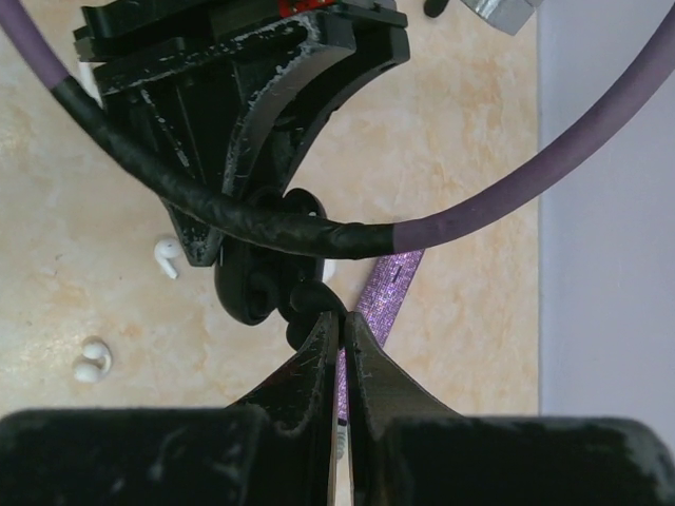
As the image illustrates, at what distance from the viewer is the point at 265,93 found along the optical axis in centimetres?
14.4

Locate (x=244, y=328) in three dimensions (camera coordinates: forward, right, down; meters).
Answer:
(0.387, -0.078, 0.064)

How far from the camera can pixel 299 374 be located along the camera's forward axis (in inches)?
3.57

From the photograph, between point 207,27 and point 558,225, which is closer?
point 207,27

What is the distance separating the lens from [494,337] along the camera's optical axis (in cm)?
57.6

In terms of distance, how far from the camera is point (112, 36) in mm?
158

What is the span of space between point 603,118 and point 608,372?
2.020 feet

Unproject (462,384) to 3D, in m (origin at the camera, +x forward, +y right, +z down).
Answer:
(0.557, 0.155, 0.163)

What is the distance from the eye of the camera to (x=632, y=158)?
50.4 cm

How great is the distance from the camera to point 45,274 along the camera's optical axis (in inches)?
12.01

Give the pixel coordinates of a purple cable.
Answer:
(479, 201)

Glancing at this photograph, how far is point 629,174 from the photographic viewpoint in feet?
1.67

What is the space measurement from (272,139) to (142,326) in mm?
210

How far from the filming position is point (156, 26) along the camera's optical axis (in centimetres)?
15.3

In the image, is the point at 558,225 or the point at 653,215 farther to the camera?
the point at 558,225

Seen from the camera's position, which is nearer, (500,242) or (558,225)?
(500,242)

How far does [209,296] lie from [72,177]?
0.13 metres

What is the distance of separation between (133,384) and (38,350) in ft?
0.22
